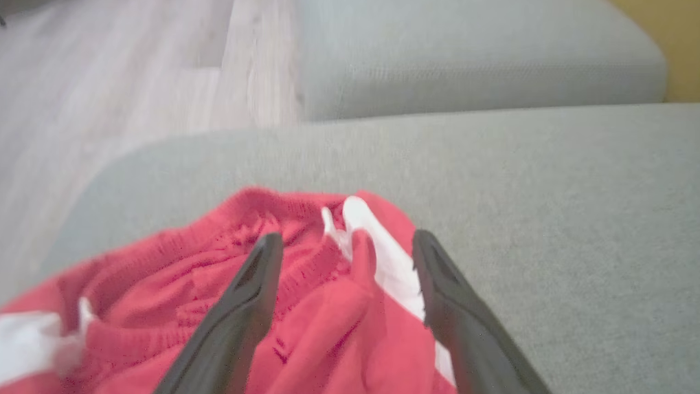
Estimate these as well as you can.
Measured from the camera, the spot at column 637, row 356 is 0.17 metres away.
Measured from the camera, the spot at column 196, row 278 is 0.18 metres away.
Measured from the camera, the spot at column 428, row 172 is 0.26 metres away.
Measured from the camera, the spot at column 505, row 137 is 0.29 metres away.
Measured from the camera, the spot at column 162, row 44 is 1.12 metres away.
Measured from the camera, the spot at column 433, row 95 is 0.46 metres away.
